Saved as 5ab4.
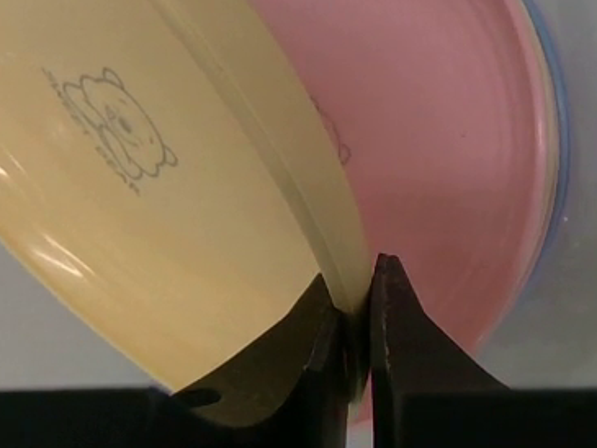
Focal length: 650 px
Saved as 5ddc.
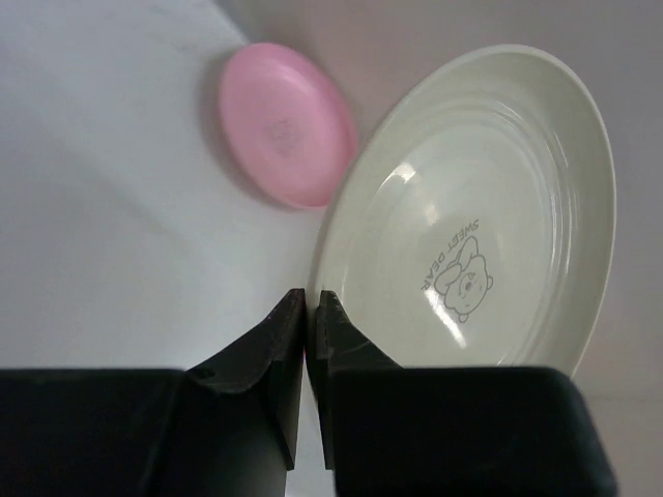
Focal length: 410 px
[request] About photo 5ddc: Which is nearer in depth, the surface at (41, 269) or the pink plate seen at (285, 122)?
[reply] surface at (41, 269)
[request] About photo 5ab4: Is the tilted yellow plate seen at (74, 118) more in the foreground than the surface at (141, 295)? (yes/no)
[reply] yes
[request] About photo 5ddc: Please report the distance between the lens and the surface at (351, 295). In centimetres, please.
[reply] 16.5
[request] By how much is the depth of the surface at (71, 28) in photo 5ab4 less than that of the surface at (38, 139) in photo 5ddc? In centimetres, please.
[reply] 16.1
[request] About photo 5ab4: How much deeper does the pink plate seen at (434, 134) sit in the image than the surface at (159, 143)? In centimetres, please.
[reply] 5.5
